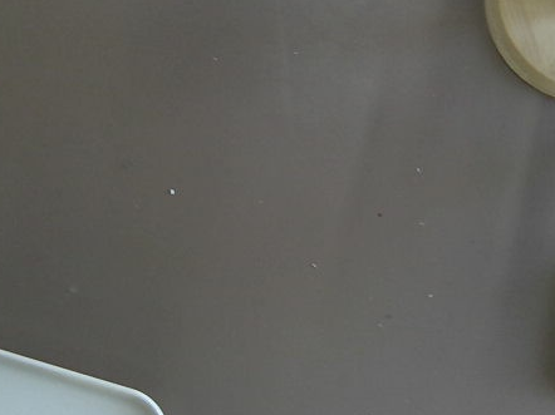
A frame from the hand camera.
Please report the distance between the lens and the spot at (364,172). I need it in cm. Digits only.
42.3
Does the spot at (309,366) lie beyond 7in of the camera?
yep
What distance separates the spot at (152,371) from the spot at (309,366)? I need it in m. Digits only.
0.108
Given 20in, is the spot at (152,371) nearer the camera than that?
yep
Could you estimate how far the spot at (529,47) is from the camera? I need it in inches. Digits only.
17.1
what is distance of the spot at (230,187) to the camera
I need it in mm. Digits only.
412
